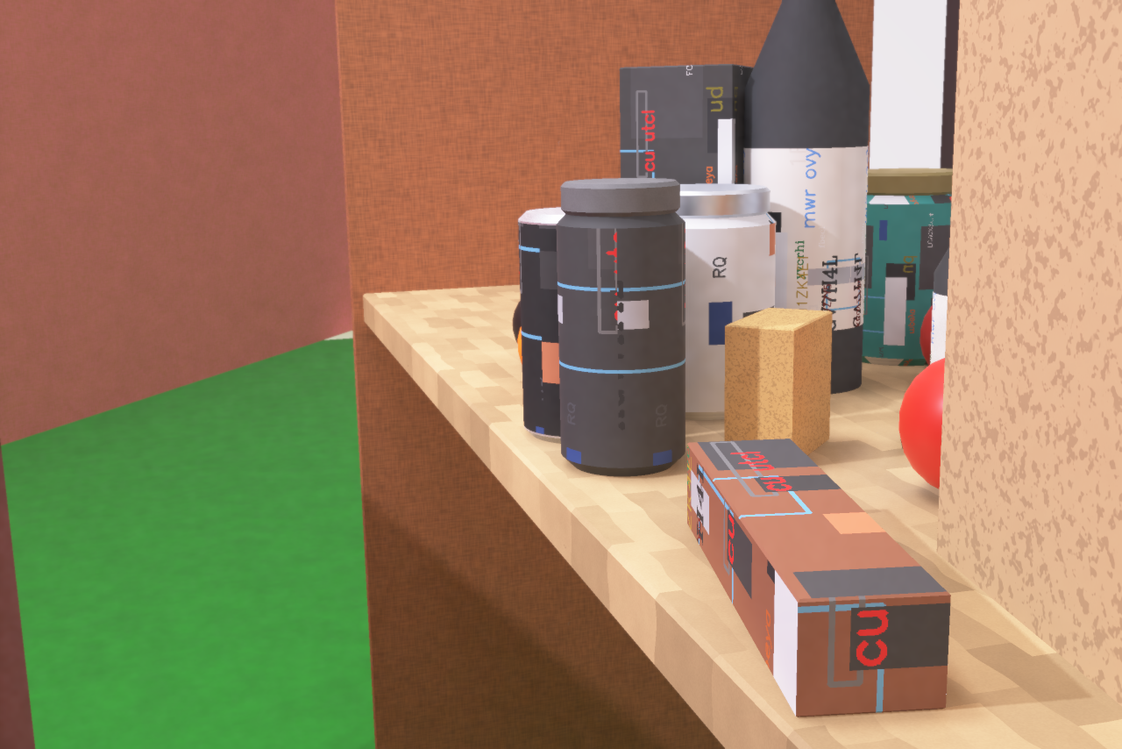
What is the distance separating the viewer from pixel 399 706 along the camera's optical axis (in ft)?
4.48

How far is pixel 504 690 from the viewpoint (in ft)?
4.58

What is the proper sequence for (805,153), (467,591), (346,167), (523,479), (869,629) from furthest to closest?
1. (467,591)
2. (346,167)
3. (805,153)
4. (523,479)
5. (869,629)

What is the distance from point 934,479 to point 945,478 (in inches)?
2.71

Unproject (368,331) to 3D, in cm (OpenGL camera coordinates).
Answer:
(-19.5, 4.4, -127.8)

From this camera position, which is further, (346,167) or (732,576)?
(346,167)

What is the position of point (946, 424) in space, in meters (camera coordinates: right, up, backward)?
(0.148, -0.019, -0.485)

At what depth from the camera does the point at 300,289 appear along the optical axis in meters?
4.93

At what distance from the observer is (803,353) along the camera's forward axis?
62.1 centimetres

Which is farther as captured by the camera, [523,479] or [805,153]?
[805,153]

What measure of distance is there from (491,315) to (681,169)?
0.37 m

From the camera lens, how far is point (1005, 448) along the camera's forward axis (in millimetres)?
436

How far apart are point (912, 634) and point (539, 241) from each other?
34.4 cm

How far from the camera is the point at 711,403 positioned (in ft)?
2.34

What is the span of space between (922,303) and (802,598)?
20.79 inches

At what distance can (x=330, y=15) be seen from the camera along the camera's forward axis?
16.528ft

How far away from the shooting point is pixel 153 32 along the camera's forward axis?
4.04 m

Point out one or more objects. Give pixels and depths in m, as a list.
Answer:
- box [778, 377]: 0.614 m
